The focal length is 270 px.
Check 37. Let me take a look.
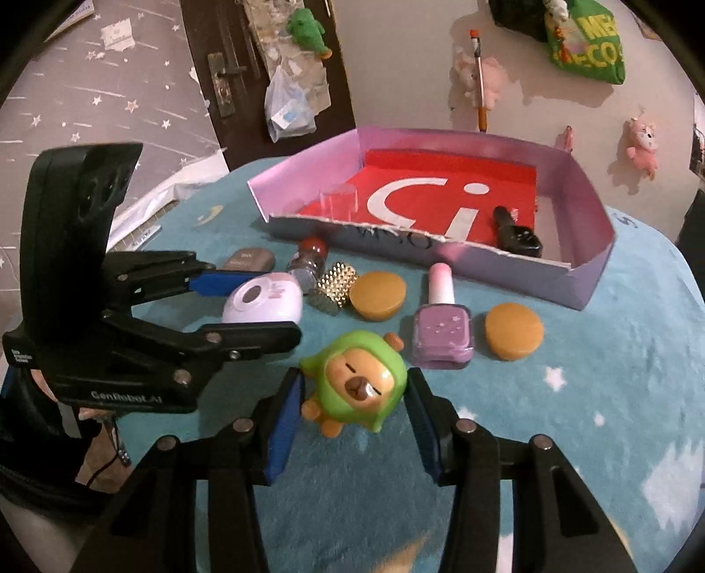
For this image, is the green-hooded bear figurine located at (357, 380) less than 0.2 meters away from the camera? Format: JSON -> {"estimate": true}
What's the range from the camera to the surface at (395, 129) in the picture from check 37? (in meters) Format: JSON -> {"estimate_m": 0.320}
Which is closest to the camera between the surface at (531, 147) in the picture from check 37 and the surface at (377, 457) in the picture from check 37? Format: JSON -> {"estimate": "surface at (377, 457) in the picture from check 37"}
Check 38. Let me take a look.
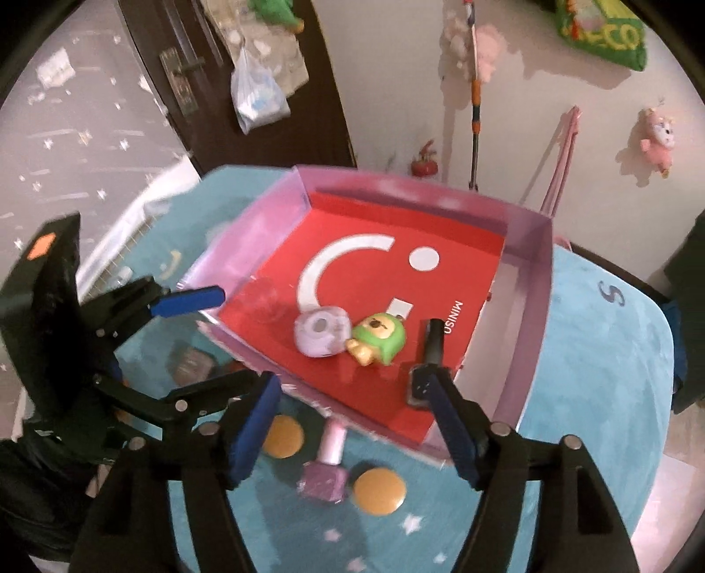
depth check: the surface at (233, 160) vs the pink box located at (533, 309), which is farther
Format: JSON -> {"estimate": "surface at (233, 160)"}
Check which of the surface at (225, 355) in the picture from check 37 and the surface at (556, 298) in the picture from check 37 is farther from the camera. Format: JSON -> {"estimate": "surface at (556, 298) in the picture from check 37"}
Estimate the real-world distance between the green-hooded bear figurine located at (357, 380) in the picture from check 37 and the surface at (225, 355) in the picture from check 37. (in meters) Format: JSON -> {"estimate_m": 0.061}
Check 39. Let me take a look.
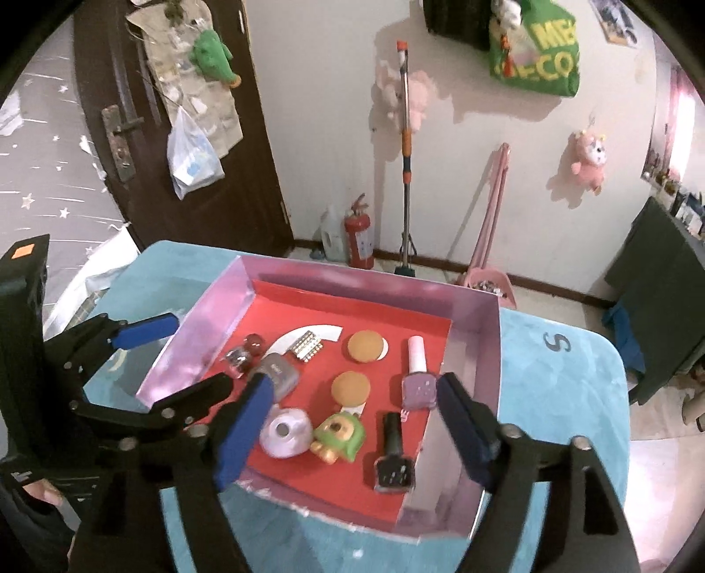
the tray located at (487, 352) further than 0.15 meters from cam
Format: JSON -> {"estimate": true}
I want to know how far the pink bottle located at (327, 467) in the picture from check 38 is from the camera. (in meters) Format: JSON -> {"estimate_m": 0.174}
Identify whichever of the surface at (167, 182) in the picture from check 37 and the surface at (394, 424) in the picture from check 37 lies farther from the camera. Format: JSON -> {"estimate": "surface at (167, 182) in the picture from check 37"}
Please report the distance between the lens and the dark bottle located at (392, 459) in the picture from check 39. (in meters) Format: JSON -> {"estimate_m": 0.195}
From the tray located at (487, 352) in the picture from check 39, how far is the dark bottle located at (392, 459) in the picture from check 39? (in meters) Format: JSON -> {"estimate_m": 0.131}
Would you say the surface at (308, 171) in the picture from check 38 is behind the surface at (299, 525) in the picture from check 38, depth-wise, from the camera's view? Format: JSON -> {"estimate": true}
